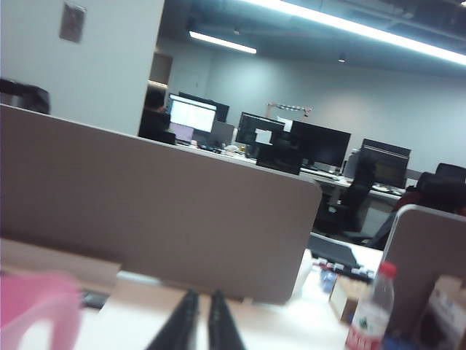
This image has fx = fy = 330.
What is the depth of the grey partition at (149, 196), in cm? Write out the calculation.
Physical size ≈ 32.3 cm
Endpoints: (132, 270), (162, 144)
Apparent size = √((162 - 132)² + (270 - 144)²) = 130 px
Distance = focal length × physical size / apparent size = 330 × 32.3 / 130 = 82.0 cm
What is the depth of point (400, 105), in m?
5.138
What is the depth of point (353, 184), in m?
3.359
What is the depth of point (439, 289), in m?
0.824
